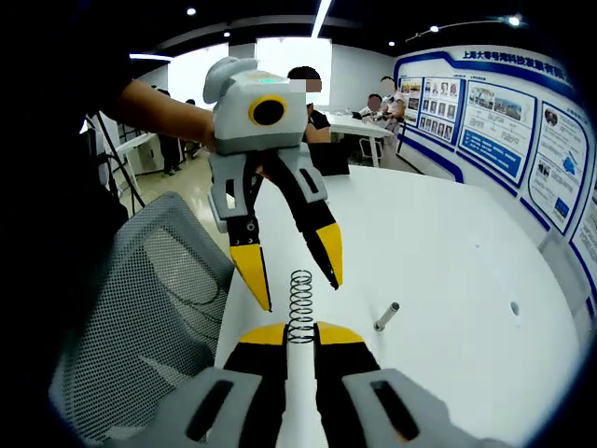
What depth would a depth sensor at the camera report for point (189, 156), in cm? 349.4
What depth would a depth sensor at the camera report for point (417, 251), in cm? 36.2
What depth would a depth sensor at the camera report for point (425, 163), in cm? 277.2
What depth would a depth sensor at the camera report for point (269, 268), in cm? 31.8
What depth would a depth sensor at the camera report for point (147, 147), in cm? 256.1
